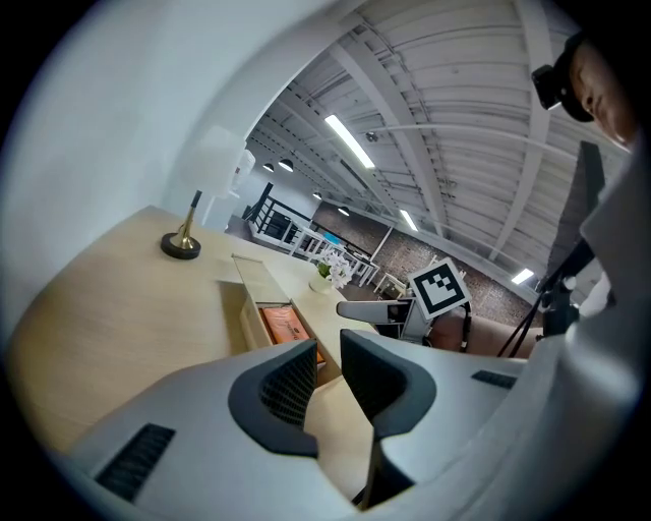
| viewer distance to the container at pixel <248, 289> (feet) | 1.1 |
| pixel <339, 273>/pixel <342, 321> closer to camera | pixel <342, 321> |
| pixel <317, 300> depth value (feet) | 2.1 |
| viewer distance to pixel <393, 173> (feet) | 9.8 |
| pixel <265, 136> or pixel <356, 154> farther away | pixel <265, 136> |
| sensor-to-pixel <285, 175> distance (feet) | 15.7 |
